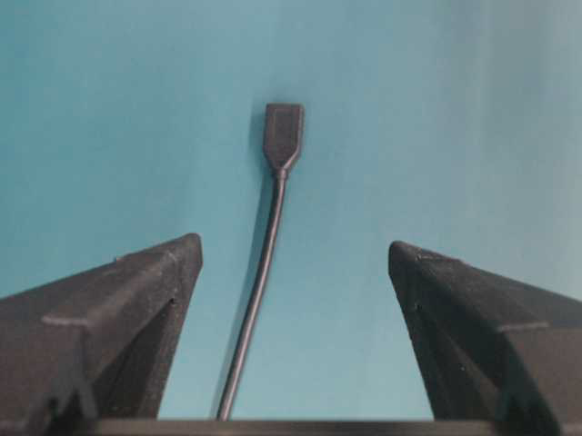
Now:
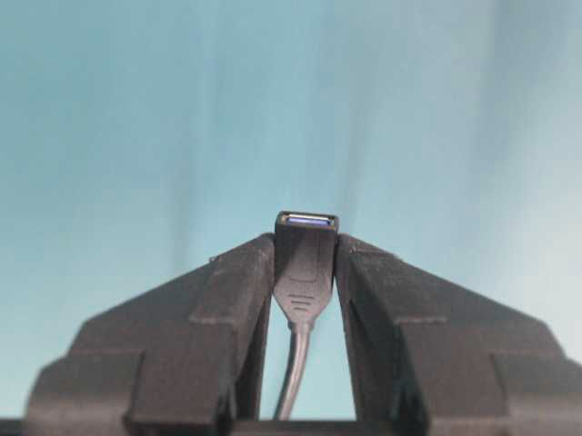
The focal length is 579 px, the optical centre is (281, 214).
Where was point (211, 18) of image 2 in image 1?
[277, 17]
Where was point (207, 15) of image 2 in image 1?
[274, 15]
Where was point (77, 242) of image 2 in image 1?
[151, 207]
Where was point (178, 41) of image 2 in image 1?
[249, 34]
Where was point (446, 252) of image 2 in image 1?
[489, 221]
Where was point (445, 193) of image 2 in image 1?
[483, 166]
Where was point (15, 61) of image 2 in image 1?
[113, 49]
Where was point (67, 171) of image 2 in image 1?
[148, 142]
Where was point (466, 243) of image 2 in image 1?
[507, 214]
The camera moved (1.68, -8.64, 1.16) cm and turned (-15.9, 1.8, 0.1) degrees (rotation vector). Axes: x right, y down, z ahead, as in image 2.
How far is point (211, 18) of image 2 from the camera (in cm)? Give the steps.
In image 1: (277, 17)
Lens distortion: small
Without the rotation = (277, 17) rotated by (15.9, -1.8, -0.1) degrees = (256, -187)
Parallax in y = -187 - 18 = -205 px
Pixels from centre = -187 - 214 = -401 px
Depth = (focal length * move down - pixels from centre * move ahead) / parallax = (579 * (-8.64) - (-401) * 1.16) / (-205) = (-5002.56 - (-465.16)) / (-205) = -4537.4 / (-205) = 22.1 cm
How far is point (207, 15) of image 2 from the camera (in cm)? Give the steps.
In image 1: (274, 15)
Lens distortion: small
Without the rotation = (274, 15) rotated by (15.9, -1.8, -0.1) degrees = (253, -190)
Parallax in y = -190 - 15 = -205 px
Pixels from centre = -190 - 214 = -404 px
Depth = (focal length * move down - pixels from centre * move ahead) / parallax = (579 * (-8.64) - (-404) * 1.16) / (-205) = (-5002.56 - (-468.64)) / (-205) = -4533.92 / (-205) = 22.1 cm
